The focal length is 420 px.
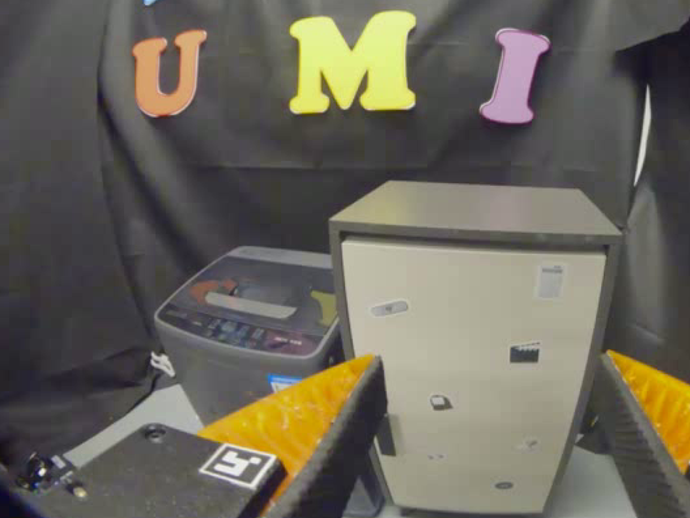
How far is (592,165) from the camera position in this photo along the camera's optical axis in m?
0.909

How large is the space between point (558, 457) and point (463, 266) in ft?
1.586

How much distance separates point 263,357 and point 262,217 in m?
0.714

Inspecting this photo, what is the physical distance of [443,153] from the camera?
1065 mm

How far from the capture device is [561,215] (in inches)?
20.56

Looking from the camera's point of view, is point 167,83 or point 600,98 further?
point 167,83

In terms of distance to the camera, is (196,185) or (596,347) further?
(196,185)

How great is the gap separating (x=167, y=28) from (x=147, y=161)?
1.658 ft

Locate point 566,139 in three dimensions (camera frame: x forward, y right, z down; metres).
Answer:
(0.931, 0.559, -0.352)

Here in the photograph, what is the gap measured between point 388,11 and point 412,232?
0.813 m

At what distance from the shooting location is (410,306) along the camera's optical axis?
565 millimetres

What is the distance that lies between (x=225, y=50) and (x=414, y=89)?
0.615 meters

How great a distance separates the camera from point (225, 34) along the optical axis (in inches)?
42.46

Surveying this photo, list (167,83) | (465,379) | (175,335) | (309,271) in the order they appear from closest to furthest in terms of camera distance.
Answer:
(465,379) < (175,335) < (309,271) < (167,83)

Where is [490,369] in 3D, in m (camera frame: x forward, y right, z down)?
(0.572, 0.198, 0.190)

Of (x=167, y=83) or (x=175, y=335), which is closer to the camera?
(x=175, y=335)

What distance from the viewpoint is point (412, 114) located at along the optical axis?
1039 mm

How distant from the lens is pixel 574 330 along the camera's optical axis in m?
0.504

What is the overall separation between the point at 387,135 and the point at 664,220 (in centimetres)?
75.6

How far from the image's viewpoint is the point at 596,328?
492 mm

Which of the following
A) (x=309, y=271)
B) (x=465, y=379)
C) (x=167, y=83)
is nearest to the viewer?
(x=465, y=379)

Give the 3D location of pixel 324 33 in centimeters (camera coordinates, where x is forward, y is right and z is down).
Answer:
(100.0, -10.6, -67.9)

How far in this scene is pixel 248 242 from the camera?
1.341 m
